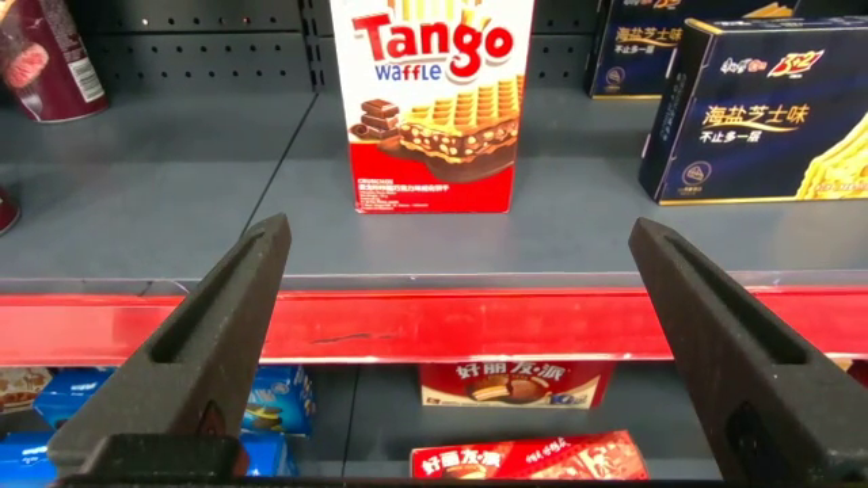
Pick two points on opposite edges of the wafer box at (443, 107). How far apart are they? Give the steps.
True size: about 9.6 cm
Endpoints: (343, 107), (522, 107)
Size in the image = 522 - 343 = 179 px
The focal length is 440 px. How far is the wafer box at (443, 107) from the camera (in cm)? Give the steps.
Depth = focal length * true size / size in the image = 440 * 9.6 / 179 = 23.6 cm
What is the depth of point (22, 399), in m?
0.592
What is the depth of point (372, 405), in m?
0.606
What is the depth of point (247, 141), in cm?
36.7
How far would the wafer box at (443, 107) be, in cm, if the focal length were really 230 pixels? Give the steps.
Depth = focal length * true size / size in the image = 230 * 9.6 / 179 = 12.3 cm
